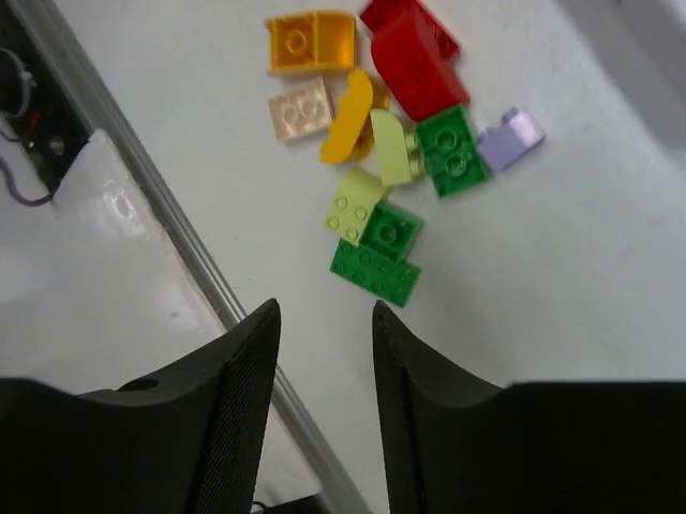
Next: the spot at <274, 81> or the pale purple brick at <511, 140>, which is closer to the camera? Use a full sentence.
Looking at the spot at <274, 81> and the pale purple brick at <511, 140>, what sits nearer the lens is the pale purple brick at <511, 140>.
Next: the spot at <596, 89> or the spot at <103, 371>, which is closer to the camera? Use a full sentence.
Looking at the spot at <596, 89> and the spot at <103, 371>, what sits nearer the lens is the spot at <596, 89>.
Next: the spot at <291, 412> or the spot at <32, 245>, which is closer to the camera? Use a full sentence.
Looking at the spot at <291, 412> and the spot at <32, 245>, what sits nearer the lens is the spot at <291, 412>.
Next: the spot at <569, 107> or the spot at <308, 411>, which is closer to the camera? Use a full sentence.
Looking at the spot at <569, 107> and the spot at <308, 411>, what sits nearer the lens is the spot at <569, 107>.
